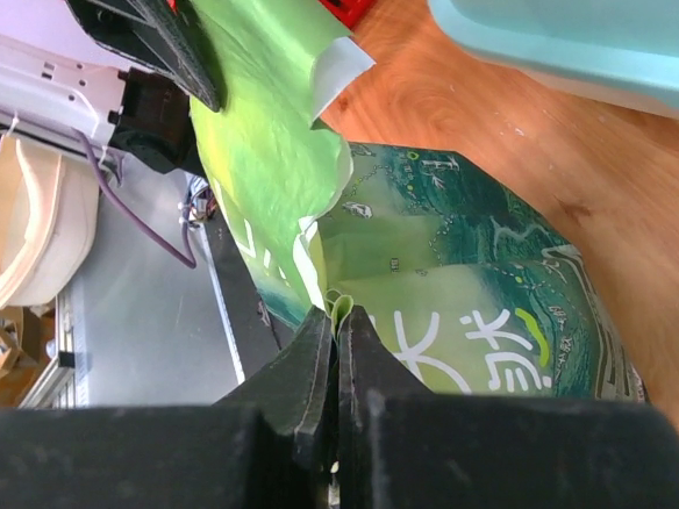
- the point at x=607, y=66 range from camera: 21.4 cm
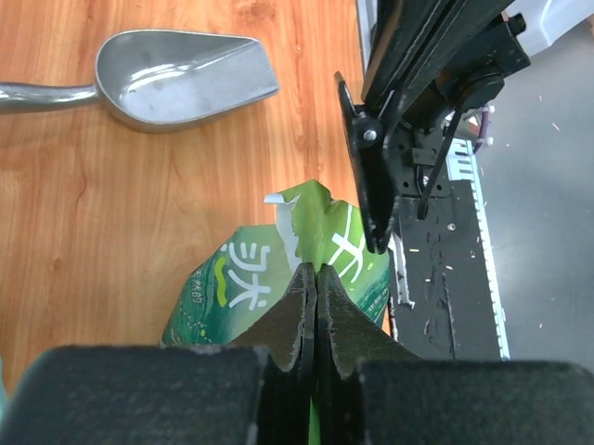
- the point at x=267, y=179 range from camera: 35.5 cm
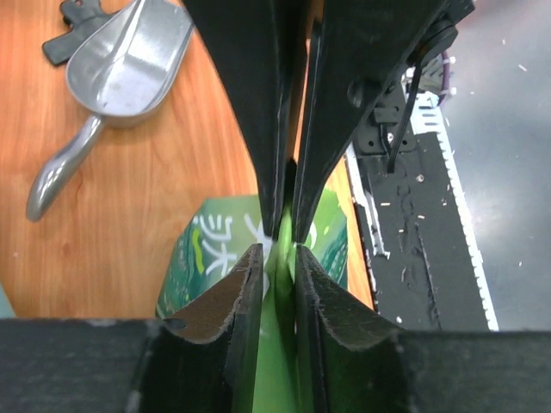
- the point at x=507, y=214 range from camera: 41.0 cm
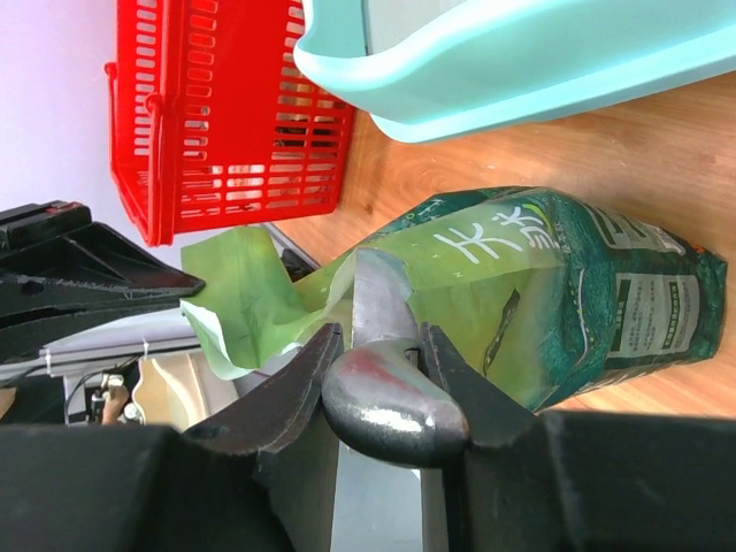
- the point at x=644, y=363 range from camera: 25.6 cm
